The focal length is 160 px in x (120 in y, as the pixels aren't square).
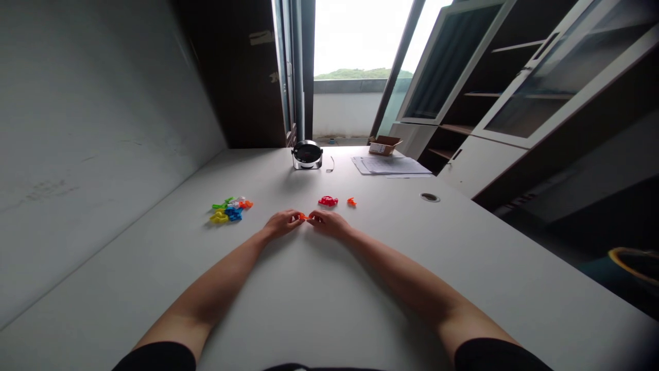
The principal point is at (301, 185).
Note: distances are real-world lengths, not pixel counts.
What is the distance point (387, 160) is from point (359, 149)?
232 mm

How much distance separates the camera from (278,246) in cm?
43.7

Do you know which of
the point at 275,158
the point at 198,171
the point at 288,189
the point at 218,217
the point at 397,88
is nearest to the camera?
the point at 218,217

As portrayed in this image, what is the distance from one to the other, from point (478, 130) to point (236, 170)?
75.86 inches

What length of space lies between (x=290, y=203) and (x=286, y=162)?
1.377 ft

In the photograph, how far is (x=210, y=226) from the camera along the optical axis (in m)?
0.53

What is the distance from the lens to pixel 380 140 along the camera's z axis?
961 millimetres

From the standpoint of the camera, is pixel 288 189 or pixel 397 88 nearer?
pixel 288 189

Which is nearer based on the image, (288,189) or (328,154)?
(288,189)

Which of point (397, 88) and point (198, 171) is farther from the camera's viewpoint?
point (397, 88)

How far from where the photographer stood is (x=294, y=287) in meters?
0.35

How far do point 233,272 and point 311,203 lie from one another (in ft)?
1.17

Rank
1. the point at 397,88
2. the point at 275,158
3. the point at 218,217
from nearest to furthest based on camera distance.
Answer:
the point at 218,217
the point at 275,158
the point at 397,88

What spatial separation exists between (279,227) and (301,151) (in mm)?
483

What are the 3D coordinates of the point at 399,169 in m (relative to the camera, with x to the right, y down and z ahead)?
(0.506, -0.106, 0.826)

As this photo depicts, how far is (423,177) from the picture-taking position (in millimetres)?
761

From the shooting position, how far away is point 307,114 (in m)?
1.94

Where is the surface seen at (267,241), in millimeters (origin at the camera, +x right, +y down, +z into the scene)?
(-89, 203, 430)

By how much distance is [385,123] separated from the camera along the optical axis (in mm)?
2041

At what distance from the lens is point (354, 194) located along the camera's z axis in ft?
2.10

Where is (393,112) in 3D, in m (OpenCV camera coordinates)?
(1.091, -1.131, 1.889)

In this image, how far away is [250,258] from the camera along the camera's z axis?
0.38 m

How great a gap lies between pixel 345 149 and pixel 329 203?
2.192 feet
